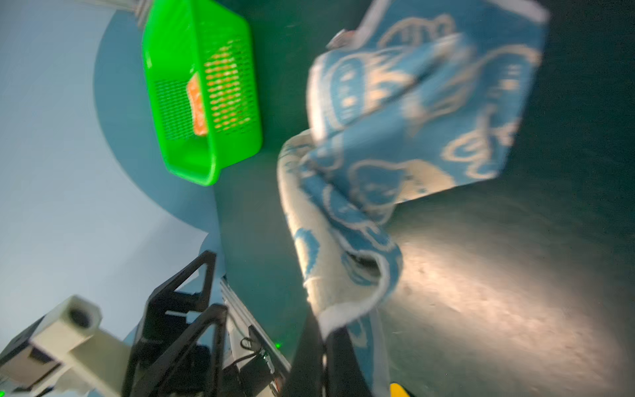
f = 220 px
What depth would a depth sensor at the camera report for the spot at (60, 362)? roughly 6.5 inches
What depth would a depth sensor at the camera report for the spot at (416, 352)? roughly 9.2 inches
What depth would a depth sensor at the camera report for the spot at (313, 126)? roughly 6.4 inches
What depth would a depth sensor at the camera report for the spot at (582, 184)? roughly 5.0 inches
